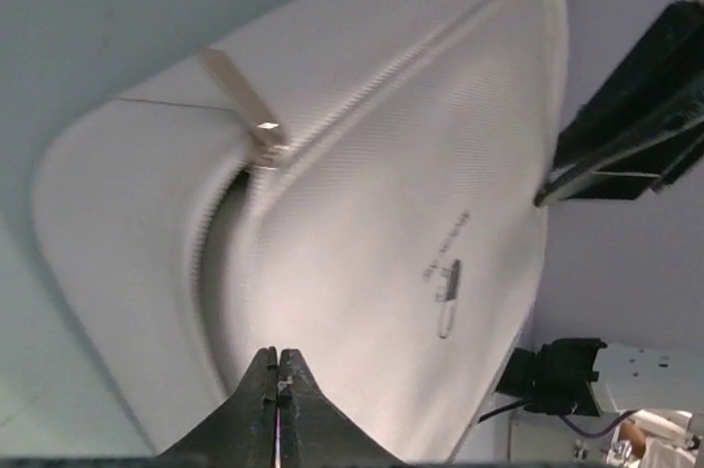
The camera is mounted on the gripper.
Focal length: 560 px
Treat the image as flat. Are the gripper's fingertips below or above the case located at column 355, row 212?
In the image, the gripper's fingertips are below the case located at column 355, row 212.
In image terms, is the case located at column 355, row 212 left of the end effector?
No.
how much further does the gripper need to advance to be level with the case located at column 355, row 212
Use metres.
The case located at column 355, row 212 is 0.063 metres ahead.
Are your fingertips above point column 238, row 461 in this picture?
Yes.
